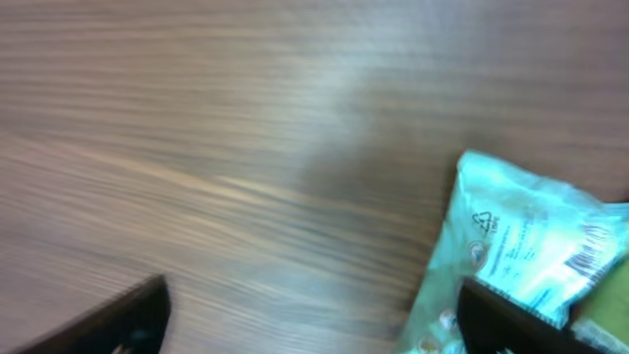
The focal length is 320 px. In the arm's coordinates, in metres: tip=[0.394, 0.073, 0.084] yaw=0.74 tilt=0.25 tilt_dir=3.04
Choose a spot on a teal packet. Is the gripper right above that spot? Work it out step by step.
Teal packet: pixel (532, 237)
Spot straight below the gripper: (339, 198)
Gap right in the image ≈ 0.087 m
Gap up in the image ≈ -0.002 m
Image right, in the arm's axes = (cos(yaw), sin(yaw)) = (cos(0.74), sin(0.74)) = (0.738, 0.674)
Image up, in the arm's axes = (-sin(yaw), cos(yaw)) = (-0.674, 0.738)
Move = gap right * image right + gap up * image up = 0.087 * (0.738, 0.674) + (-0.002) * (-0.674, 0.738) = (0.066, 0.057) m
New position = tip + move = (0.394, 0.073) + (0.066, 0.057) = (0.460, 0.130) m
Length of the move = sqrt(0.066^2 + 0.057^2) = 0.087 m
Lined up (within 0.02 m)? 0.087 >= 0.02, so no
